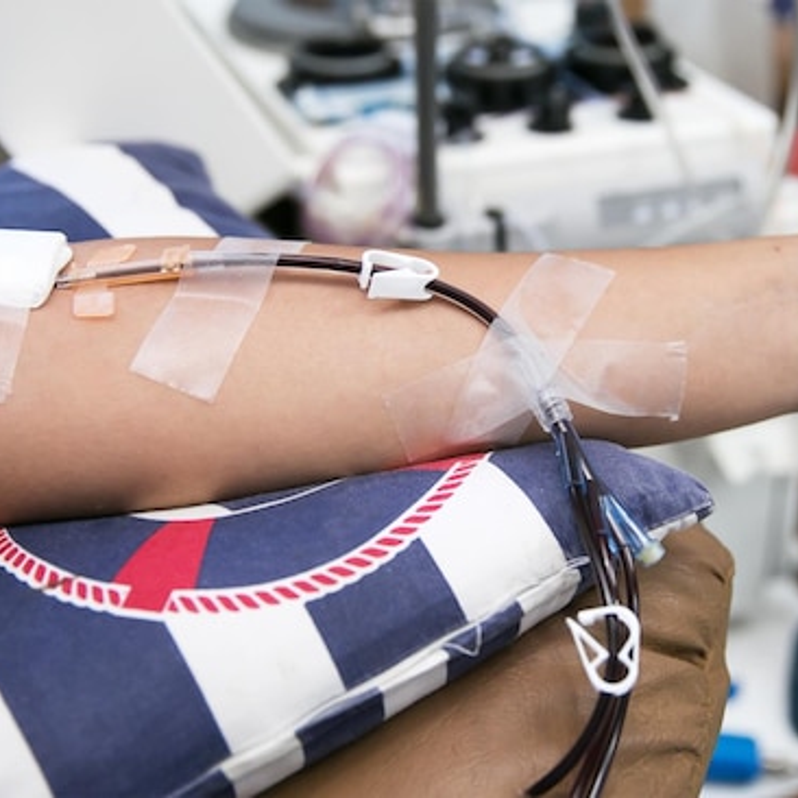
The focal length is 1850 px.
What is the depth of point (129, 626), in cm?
46.8
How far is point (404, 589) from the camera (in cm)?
47.7
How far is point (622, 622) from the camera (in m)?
0.477
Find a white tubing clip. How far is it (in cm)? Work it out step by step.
Pixel: (600, 650)
Edge pixels: (598, 607), (618, 694)
Apparent span = √((618 − 598)² + (694 − 607)²) = 89 px
Actual span ≈ 2.4 cm
Distance from the camera = focal length × actual span ÷ apparent span = 1850 × 2.4 ÷ 89 = 49.9 cm
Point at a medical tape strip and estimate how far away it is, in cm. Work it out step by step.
Pixel: (539, 367)
Edge pixels: (391, 415), (681, 343)
Apparent span = √((681 − 391)² + (415 − 343)²) = 299 px
Actual span ≈ 9.0 cm
Distance from the camera = focal length × actual span ÷ apparent span = 1850 × 9.0 ÷ 299 = 55.7 cm
